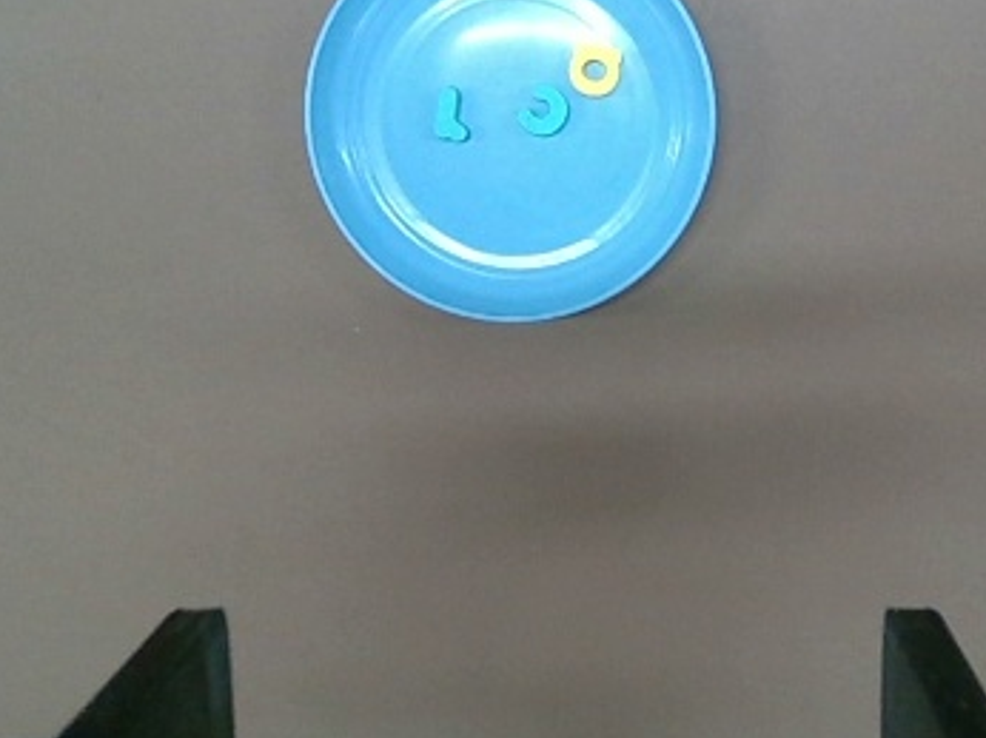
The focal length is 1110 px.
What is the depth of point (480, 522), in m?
0.582
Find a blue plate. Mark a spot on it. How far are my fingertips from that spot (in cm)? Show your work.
Where the fingertips would meet: at (560, 632), depth: about 16.4 cm
Blue plate: at (511, 101), depth: about 54.5 cm
Forward = object depth - fingertip depth = 54.5 - 16.4 = 38.1 cm
Right of the fingertips: about -4.8 cm
Down from the fingertips: about -11.8 cm
Total distance = sqrt(forward^2 + right^2 + down^2) = sqrt(38.1^2 + (-4.8)^2 + (-11.8)^2) = 40.2 cm
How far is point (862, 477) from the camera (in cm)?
57.1
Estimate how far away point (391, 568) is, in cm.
58.7
